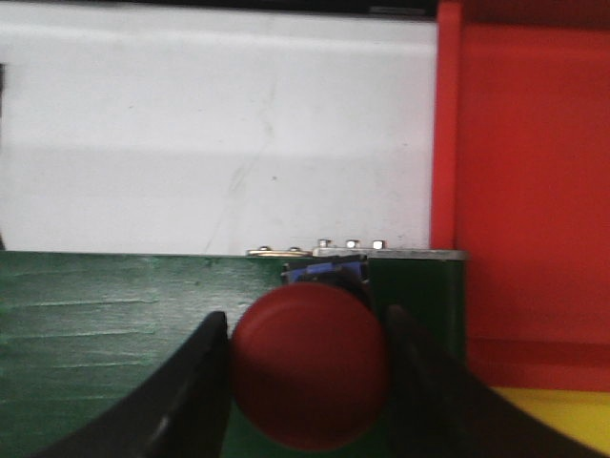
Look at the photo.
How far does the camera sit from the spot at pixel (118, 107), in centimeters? 31.8
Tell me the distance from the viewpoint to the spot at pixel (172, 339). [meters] 0.226
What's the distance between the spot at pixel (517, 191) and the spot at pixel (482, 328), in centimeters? 9.1
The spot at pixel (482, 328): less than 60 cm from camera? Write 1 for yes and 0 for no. 1
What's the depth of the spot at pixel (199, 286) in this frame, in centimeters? 22.9
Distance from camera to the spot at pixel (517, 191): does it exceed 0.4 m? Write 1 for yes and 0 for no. 0
